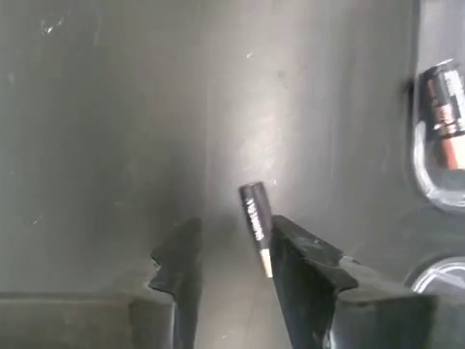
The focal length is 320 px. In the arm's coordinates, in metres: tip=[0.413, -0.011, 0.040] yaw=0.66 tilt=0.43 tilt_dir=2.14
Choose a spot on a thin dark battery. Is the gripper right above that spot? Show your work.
Thin dark battery: pixel (256, 228)
Where the gripper would land: (223, 221)
Error right in the image ≈ 0.015 m
Error up in the image ≈ -0.003 m
Image right, in the arm's axes = (cos(yaw), sin(yaw)) = (cos(0.66), sin(0.66)) = (0.790, 0.613)
Image up, in the arm's axes = (-sin(yaw), cos(yaw)) = (-0.613, 0.790)
Move = error right · image right + error up · image up = 0.015 · (0.790, 0.613) + (-0.003) · (-0.613, 0.790) = (0.014, 0.007) m
New position = tip + move = (0.413, -0.011) + (0.014, 0.007) = (0.427, -0.004) m
Distance to move = √(0.014² + 0.007²) = 0.016 m
Lined up (within 0.02 m)? 0.016 < 0.02, so yes
